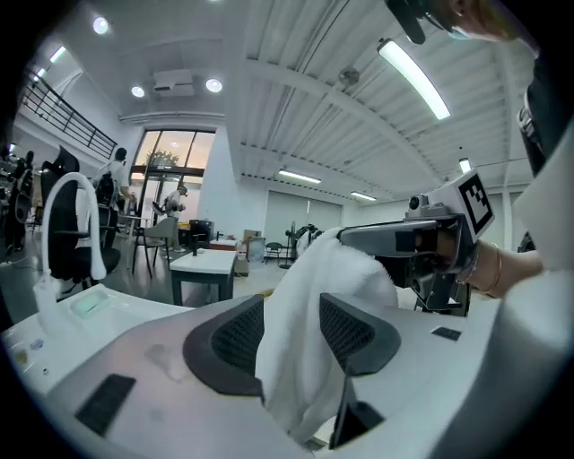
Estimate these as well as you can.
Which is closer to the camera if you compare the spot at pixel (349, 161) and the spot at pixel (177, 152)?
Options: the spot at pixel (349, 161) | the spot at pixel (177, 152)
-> the spot at pixel (349, 161)
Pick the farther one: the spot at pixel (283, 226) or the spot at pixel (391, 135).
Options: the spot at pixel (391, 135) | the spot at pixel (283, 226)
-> the spot at pixel (283, 226)
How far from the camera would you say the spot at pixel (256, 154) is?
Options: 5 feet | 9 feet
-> 9 feet
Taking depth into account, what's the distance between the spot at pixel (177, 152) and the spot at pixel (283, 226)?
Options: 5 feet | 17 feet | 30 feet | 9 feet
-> 17 feet
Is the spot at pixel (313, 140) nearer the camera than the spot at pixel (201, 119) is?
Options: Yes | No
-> Yes
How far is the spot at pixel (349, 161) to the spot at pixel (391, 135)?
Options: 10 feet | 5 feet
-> 5 feet
